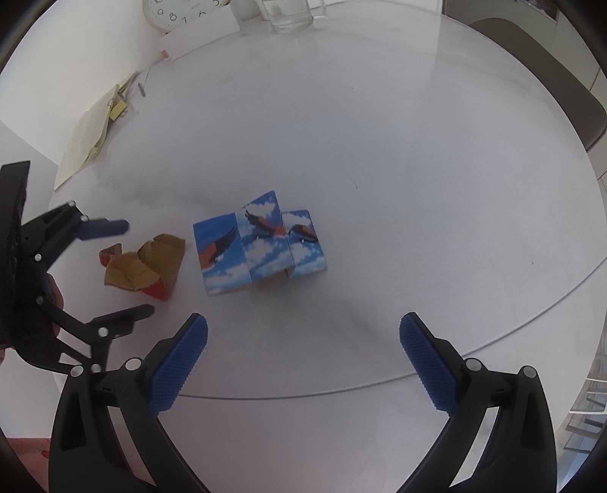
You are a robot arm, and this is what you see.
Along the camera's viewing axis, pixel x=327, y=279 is 16.1 cm out.
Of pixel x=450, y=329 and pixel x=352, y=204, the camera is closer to pixel x=450, y=329.
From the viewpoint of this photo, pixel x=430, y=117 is 18.5 cm away.
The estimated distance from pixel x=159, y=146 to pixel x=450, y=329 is 37.0 cm.
